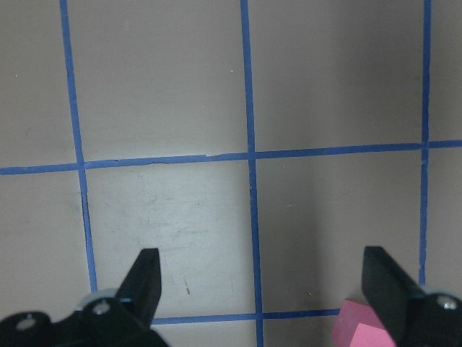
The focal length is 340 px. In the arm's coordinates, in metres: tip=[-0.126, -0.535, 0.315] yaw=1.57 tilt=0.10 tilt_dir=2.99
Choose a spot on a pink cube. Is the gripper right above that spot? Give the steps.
Pink cube: at (358, 328)
Spot straight below the gripper: (247, 176)
Gap right in the picture ≈ 0.138 m
Gap up in the picture ≈ -0.192 m
Picture right, in the arm's axes = (cos(yaw), sin(yaw)) = (cos(1.57), sin(1.57)) = (0.001, 1.000)
Picture up, in the arm's axes = (-sin(yaw), cos(yaw)) = (-1.000, 0.001)
Move = gap right · picture right + gap up · picture up = 0.138 · (0.001, 1.000) + (-0.192) · (-1.000, 0.001) = (0.192, 0.138) m
New position = tip + move = (-0.126, -0.535) + (0.192, 0.138) = (0.066, -0.397) m
Length of the move = √(0.192² + 0.138²) = 0.236 m
Lined up (within 0.02 m)? 0.236 ≥ 0.02, so no
